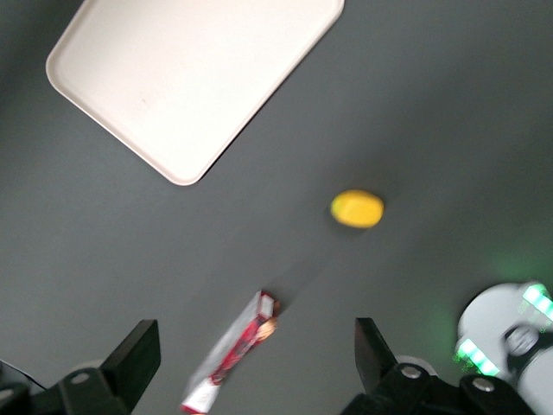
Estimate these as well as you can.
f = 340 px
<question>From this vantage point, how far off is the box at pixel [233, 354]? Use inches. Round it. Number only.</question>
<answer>24</answer>
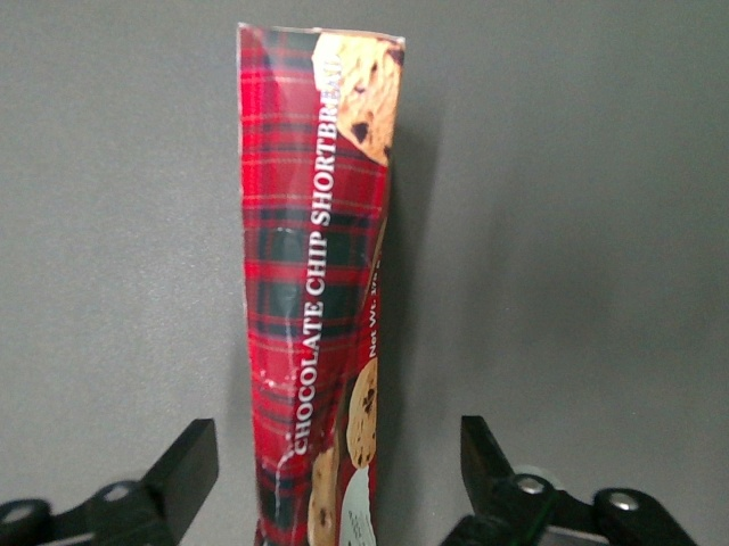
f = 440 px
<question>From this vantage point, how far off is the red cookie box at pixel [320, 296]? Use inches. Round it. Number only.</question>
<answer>4</answer>
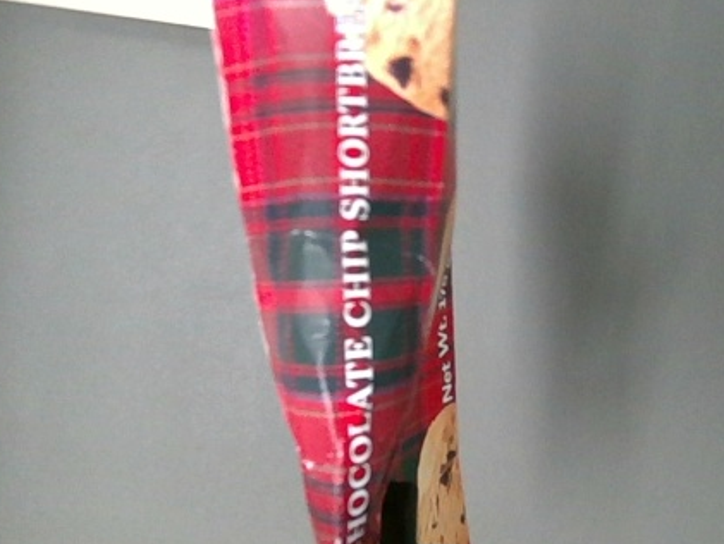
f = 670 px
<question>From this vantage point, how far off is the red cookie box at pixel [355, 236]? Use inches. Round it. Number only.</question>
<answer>4</answer>
